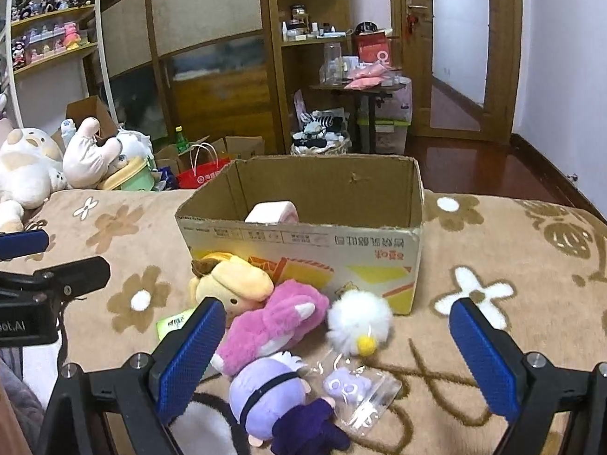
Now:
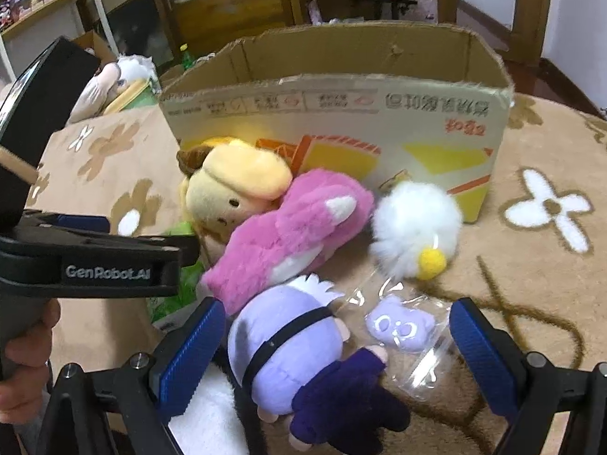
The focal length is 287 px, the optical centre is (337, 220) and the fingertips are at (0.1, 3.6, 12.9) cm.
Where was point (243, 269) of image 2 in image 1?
[241, 346]
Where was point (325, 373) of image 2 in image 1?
[294, 410]
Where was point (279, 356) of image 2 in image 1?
[264, 398]
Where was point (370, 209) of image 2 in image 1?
[326, 309]
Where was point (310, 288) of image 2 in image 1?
[285, 360]
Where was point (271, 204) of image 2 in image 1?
[259, 304]
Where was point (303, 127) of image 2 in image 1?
[281, 252]
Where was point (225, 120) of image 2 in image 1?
[227, 241]
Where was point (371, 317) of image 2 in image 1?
[327, 381]
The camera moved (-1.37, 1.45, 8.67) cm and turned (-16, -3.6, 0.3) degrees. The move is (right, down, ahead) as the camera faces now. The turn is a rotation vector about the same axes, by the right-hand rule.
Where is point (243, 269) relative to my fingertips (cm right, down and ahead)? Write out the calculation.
In image 1: (241, 346)
Lens distortion: too large to triangulate
Depth by eye ~ 13.9 cm
Right of the camera ~ -4.8 cm
Down from the camera ~ 2.5 cm
From the fingertips = (right, down, depth) - fingertips = (-4.8, 2.5, 13.9) - (0.1, 3.6, 12.9) = (-4.9, -1.1, 1.0) cm
Is that point where the fingertips would close? maybe
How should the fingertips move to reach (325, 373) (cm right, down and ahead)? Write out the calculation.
In image 1: (294, 410)
Lens distortion: too large to triangulate
Depth by eye ~ 11.6 cm
Right of the camera ~ -0.5 cm
Down from the camera ~ 6.9 cm
From the fingertips = (right, down, depth) - fingertips = (-0.5, 6.9, 11.6) - (0.1, 3.6, 12.9) = (-0.6, 3.3, -1.3) cm
Is that point where the fingertips would close? no
